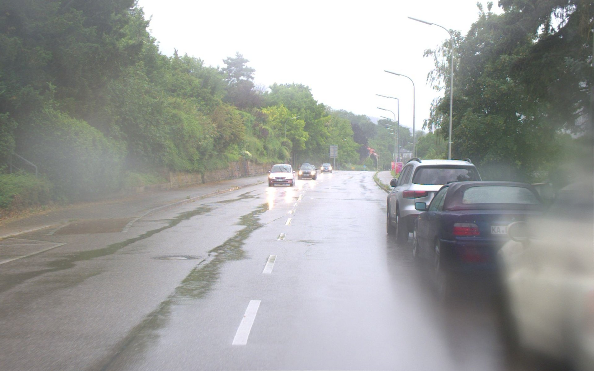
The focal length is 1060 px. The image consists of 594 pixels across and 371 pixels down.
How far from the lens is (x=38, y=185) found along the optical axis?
32.5 m

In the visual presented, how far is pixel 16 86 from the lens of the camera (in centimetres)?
3526

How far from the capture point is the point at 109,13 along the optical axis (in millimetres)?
40017

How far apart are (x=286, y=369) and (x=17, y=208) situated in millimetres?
24172

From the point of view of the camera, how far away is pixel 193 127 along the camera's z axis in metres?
60.8

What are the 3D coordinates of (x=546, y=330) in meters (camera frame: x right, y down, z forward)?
(1.85, 1.09, 7.81)

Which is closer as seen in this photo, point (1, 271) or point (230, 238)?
point (1, 271)

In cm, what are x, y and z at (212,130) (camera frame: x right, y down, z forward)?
(-535, -333, 6886)

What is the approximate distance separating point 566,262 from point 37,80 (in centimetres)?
3144

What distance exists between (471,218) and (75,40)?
25.7m

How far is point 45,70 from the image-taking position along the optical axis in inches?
1425

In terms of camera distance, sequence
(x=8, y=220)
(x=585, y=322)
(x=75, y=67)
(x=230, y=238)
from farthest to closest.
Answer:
(x=75, y=67) → (x=8, y=220) → (x=230, y=238) → (x=585, y=322)

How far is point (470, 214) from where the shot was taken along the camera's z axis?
13.5 metres

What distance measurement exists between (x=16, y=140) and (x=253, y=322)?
25.7 m

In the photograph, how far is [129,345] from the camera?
29.3 ft

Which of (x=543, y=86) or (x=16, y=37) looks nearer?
(x=543, y=86)

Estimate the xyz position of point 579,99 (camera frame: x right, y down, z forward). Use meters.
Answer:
(7.97, -2.28, 29.68)

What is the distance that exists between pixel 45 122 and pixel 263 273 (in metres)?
22.5

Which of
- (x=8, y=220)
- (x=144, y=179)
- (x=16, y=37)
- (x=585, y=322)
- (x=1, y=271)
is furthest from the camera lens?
(x=144, y=179)

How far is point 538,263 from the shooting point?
8.14m

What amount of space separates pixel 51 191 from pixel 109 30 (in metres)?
8.97

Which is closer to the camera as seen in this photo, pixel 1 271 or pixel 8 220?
pixel 1 271

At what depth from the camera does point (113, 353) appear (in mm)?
8540
